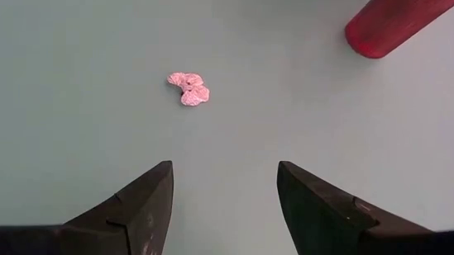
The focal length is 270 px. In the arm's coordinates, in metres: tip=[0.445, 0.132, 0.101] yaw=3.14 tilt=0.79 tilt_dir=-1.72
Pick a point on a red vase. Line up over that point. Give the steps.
Red vase: at (412, 0)
Where the gripper would land: (197, 205)
Error right in the image ~ 0.163 m
Error up in the image ~ 0.154 m
Image right, in the arm's axes = (cos(yaw), sin(yaw)) = (cos(3.14), sin(3.14)) = (-1.000, 0.002)
Image up, in the arm's axes = (-sin(yaw), cos(yaw)) = (-0.002, -1.000)
Move = error right * image right + error up * image up = 0.163 * (-1.000, 0.002) + 0.154 * (-0.002, -1.000) = (-0.163, -0.154) m
Target = tip + move = (0.445, 0.132) + (-0.163, -0.154) = (0.282, -0.022) m
Distance to move = sqrt((-0.163)**2 + (-0.154)**2) = 0.224 m
Already lined up (within 0.02 m)? 0.224 >= 0.02, so no
